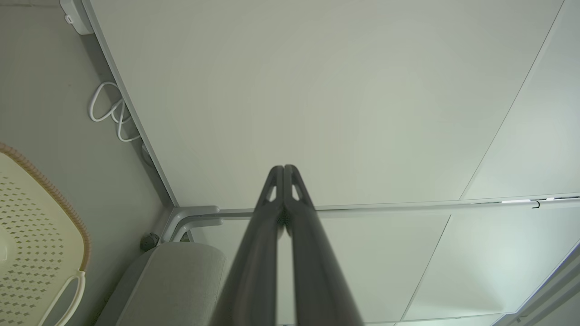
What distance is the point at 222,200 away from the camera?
0.893 meters

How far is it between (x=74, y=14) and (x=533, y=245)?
6.509ft

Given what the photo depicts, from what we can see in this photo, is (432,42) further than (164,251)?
No

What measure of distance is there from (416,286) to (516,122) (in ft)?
3.316

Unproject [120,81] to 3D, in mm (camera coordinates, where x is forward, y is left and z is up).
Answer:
(614, 480, 211)

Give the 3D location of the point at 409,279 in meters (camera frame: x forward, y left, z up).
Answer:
(1.190, -0.657, -0.679)

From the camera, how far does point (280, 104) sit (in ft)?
2.185

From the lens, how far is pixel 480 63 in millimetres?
601

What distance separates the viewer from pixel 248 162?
2.583 ft

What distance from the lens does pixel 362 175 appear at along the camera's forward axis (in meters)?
0.828

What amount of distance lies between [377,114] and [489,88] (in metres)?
0.336

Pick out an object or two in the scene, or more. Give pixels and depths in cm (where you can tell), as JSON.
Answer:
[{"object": "basket", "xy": [32, 245]}, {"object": "seat", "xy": [177, 280], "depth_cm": 58.4}]

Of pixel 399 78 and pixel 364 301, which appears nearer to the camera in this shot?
pixel 399 78

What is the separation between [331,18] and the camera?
21.30 inches

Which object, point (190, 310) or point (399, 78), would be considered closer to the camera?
point (190, 310)

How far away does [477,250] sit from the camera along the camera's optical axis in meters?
1.041

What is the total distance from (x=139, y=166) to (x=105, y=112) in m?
0.224

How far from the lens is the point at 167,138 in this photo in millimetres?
724
